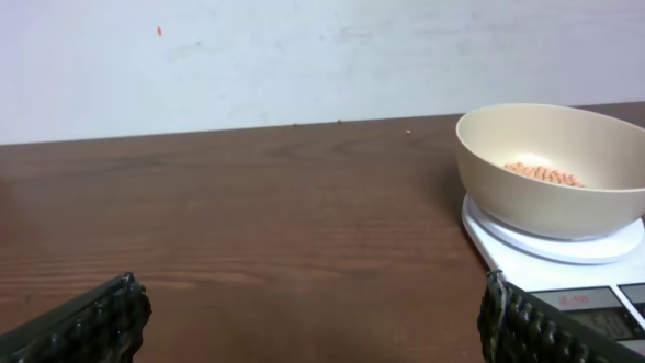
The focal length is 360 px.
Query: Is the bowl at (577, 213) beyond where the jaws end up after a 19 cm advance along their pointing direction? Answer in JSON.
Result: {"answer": false}
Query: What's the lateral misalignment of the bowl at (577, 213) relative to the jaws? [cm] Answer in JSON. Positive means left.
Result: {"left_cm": -19}
